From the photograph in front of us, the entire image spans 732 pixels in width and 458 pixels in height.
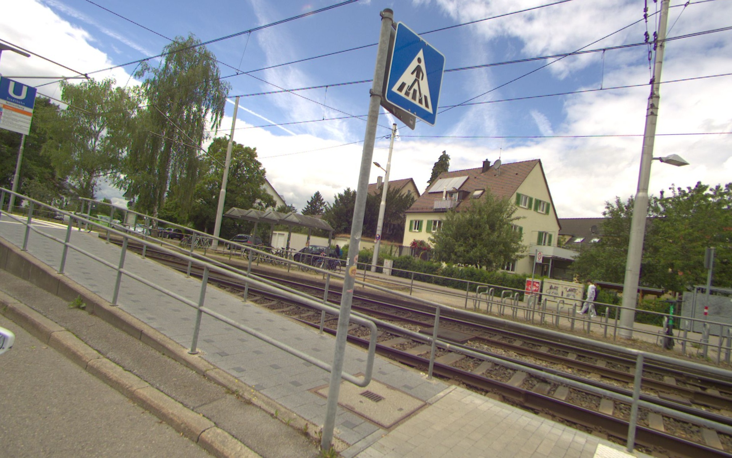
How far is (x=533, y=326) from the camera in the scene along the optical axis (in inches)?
415

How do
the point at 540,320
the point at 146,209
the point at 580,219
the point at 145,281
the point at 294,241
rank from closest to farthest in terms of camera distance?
the point at 145,281 < the point at 540,320 < the point at 146,209 < the point at 294,241 < the point at 580,219

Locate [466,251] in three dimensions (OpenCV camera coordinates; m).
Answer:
(7.07, 0.83, 27.03)

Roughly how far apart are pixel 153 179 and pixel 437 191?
27.8m

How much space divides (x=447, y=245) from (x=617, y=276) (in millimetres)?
11298

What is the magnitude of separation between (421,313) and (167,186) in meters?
22.7

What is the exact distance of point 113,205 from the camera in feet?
31.1

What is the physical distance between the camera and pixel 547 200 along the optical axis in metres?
35.7

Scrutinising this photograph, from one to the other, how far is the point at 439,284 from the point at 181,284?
828 inches

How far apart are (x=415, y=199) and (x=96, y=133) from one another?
37003 millimetres

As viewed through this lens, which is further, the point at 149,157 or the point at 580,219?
the point at 580,219

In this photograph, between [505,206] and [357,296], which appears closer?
[357,296]

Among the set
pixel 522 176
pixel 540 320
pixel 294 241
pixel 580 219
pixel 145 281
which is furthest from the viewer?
pixel 580 219

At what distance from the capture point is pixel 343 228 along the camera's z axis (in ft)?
139

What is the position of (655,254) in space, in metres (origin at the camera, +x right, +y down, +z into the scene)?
(18.08, 0.92, 23.63)

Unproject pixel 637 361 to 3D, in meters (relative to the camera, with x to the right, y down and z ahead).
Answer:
(5.80, 2.53, 8.10)

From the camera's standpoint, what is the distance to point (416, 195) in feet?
171

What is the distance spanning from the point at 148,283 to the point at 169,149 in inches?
943

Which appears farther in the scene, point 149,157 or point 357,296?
point 149,157

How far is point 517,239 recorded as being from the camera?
91.6 feet

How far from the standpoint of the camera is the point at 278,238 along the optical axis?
4284 centimetres

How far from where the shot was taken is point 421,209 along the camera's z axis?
41293 mm

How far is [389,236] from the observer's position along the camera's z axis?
157 ft
